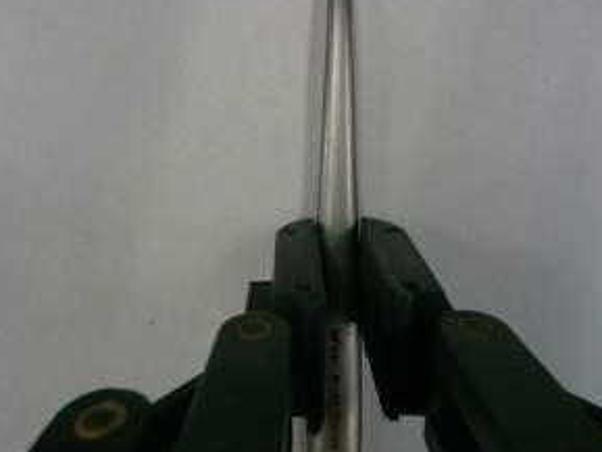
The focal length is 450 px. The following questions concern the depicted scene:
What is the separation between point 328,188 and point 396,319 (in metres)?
0.04

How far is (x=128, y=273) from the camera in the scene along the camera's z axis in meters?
0.11

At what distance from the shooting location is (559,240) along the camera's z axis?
0.11m

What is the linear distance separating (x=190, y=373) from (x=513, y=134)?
3.92 inches

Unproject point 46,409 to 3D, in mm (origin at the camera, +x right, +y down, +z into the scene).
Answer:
(-63, 46, 112)

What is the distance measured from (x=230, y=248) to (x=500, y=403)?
73 millimetres

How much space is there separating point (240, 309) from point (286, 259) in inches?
1.34

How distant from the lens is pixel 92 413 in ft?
0.18

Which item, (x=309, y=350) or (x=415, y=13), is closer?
(x=309, y=350)

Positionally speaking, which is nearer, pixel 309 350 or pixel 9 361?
pixel 309 350

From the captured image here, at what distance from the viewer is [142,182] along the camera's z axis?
11.0 centimetres

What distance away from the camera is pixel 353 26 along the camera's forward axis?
0.11 metres

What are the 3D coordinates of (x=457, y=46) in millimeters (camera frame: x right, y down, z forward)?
(38, -44, 111)

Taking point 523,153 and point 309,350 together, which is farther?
point 523,153

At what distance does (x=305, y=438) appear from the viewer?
9.6 cm

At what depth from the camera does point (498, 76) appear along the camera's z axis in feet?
0.36

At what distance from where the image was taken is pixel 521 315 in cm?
11.4

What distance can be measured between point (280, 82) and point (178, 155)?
0.03 m

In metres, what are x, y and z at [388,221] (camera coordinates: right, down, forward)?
(0.021, -0.001, 0.110)

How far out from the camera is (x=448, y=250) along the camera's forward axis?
4.43 inches

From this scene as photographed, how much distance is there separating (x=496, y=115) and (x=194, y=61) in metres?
0.07
